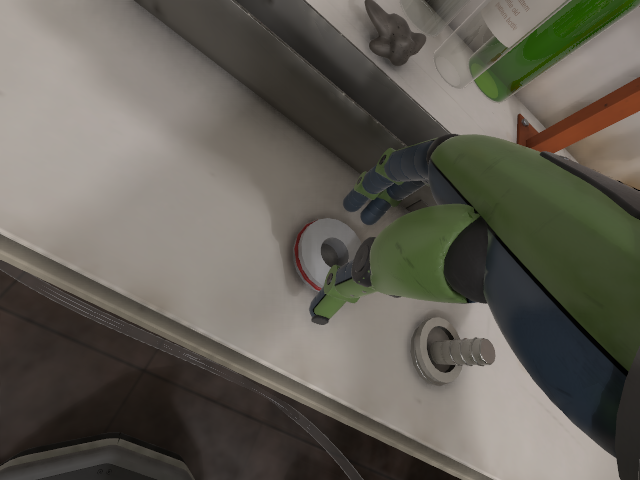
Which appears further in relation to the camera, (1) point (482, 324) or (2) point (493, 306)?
(1) point (482, 324)

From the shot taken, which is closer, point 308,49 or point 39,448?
point 308,49

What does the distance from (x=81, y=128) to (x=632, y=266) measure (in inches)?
9.37

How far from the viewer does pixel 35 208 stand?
0.157 meters

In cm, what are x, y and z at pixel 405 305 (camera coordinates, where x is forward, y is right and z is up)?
(26.0, 7.1, -5.5)

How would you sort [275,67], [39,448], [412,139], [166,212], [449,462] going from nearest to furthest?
[166,212] → [275,67] → [449,462] → [412,139] → [39,448]

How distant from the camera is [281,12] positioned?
25.0 cm

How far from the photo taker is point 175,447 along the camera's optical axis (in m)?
0.875

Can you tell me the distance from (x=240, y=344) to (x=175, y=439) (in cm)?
93.0

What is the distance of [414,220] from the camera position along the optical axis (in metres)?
0.090

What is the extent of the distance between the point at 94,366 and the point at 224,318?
2.986ft

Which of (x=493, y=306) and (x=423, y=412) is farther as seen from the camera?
(x=423, y=412)

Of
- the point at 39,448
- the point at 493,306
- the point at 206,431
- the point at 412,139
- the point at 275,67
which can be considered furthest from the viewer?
the point at 206,431

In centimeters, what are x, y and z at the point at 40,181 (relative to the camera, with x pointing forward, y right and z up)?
(16.2, -14.5, 3.0)

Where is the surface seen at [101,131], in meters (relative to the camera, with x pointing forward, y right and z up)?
(0.185, -0.130, 0.064)

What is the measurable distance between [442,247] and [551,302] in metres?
0.028

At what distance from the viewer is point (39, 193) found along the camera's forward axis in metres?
0.160

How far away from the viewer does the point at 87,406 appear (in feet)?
2.663

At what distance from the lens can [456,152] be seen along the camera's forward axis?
0.099 metres

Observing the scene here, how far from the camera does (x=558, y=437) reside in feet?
0.998

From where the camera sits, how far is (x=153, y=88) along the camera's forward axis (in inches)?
8.26

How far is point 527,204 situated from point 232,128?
212 mm

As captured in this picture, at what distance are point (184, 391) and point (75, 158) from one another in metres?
0.941
